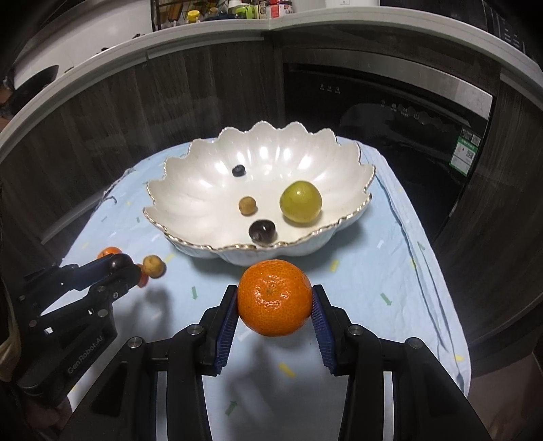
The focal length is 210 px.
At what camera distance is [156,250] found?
0.24 meters

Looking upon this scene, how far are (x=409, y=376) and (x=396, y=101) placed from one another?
46.7cm

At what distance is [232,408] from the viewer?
122 mm

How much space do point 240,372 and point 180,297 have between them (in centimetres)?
10.0

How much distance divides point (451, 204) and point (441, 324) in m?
0.30

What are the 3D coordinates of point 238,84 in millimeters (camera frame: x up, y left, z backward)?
(463, 112, -525)

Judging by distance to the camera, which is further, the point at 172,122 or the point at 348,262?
the point at 172,122

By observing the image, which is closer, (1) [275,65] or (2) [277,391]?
(2) [277,391]

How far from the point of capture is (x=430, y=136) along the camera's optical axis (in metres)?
0.29

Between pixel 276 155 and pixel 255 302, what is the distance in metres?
0.29

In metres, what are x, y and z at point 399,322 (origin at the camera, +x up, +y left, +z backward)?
(-0.085, -0.119, -0.160)

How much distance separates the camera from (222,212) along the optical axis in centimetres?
27.4

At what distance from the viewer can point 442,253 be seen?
1.243 ft

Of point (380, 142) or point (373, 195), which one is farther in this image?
point (380, 142)

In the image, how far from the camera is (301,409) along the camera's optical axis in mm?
119

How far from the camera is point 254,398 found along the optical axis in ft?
0.42

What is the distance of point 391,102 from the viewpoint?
0.33 m
